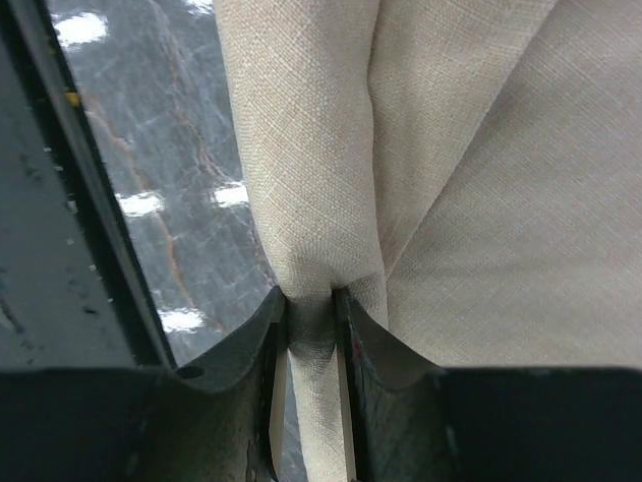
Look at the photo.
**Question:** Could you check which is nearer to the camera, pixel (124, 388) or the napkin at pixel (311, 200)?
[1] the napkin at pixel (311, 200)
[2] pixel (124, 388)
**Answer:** [2]

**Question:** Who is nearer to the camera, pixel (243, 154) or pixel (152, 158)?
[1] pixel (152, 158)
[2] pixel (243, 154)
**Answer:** [2]

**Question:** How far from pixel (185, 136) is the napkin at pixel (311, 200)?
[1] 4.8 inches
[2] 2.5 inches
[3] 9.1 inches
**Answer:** [2]

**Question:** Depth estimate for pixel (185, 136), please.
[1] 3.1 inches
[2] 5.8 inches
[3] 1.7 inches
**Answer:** [2]

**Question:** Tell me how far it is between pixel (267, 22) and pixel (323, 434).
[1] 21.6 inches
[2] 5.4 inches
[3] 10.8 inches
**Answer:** [2]

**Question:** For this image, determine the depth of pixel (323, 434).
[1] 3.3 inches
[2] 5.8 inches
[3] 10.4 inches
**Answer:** [2]

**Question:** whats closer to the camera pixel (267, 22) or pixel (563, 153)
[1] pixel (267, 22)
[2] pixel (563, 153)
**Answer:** [1]

